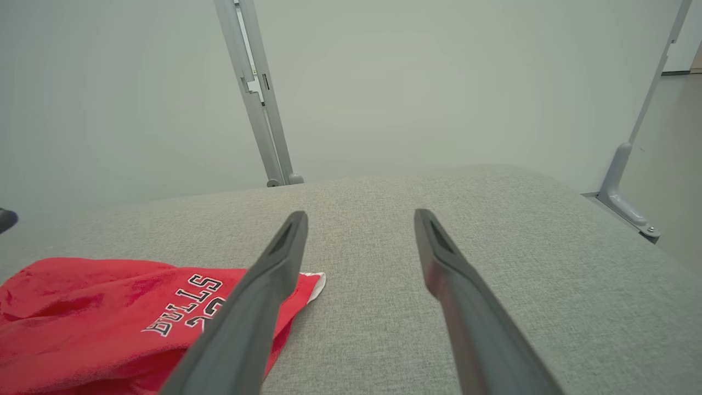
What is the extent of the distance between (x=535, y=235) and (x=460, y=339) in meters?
0.271

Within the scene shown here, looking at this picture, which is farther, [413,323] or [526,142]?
[526,142]

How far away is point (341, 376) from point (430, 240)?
0.143 metres

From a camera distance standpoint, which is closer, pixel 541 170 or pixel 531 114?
pixel 531 114

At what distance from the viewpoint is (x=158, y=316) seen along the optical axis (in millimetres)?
200

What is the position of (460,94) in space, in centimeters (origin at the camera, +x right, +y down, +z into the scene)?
(26.7, -24.9, 65.8)

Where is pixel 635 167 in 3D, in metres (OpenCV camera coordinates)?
(0.779, -0.082, 0.717)

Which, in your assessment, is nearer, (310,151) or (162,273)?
(162,273)

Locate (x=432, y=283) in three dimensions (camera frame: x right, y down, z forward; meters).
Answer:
(0.026, 0.028, 0.087)

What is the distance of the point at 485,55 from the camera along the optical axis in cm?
61.4

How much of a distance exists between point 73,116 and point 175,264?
68.0 cm

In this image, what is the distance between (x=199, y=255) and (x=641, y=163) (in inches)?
41.32

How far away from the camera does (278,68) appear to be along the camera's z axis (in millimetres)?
624

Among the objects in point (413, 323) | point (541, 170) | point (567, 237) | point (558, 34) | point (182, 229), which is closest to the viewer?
point (413, 323)

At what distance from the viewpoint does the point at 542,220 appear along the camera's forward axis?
0.301m

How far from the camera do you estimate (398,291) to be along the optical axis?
0.232m

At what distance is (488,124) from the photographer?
0.696m

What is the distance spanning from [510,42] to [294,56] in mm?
489

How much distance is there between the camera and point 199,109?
652 mm

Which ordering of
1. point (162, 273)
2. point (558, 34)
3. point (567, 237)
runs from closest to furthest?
1. point (162, 273)
2. point (567, 237)
3. point (558, 34)

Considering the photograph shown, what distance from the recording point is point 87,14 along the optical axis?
54.2 cm

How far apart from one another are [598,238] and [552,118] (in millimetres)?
550

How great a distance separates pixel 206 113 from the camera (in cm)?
65.8
